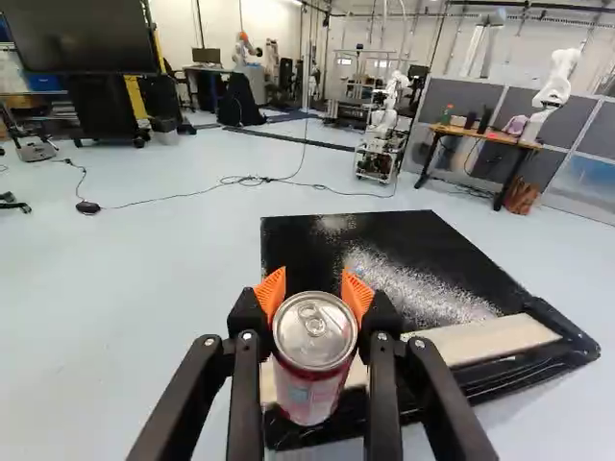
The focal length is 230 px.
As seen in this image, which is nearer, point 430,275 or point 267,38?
point 430,275

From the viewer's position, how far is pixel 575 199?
2597 mm

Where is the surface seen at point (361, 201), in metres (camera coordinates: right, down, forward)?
(0.486, -0.453, 2.533)

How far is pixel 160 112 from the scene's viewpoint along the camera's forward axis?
3.459 m

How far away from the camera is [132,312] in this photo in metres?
1.187

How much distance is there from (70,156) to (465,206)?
16.665 ft

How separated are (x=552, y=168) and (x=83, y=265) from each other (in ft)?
14.675

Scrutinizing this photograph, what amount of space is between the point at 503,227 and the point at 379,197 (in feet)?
4.126

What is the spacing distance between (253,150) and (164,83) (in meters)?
1.518

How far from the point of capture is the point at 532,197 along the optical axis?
2455 millimetres

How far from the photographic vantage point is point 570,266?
72.73 inches

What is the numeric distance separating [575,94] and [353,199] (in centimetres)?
248.2

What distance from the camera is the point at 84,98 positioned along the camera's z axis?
290.9cm

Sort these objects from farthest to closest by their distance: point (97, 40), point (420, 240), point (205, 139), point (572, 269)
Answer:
point (205, 139), point (97, 40), point (572, 269), point (420, 240)

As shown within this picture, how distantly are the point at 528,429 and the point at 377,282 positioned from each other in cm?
115.8

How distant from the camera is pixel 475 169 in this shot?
296.0 centimetres

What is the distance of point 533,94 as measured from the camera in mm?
2387

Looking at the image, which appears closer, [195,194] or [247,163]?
[195,194]

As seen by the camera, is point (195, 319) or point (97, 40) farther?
point (97, 40)

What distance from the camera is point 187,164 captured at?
2995 millimetres

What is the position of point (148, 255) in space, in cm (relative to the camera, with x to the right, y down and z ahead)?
(-115.0, 9.1, 154.8)

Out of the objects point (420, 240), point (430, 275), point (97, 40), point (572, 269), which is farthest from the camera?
point (97, 40)

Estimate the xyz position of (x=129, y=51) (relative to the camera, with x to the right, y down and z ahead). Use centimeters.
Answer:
(-223.9, -227.4, 261.5)
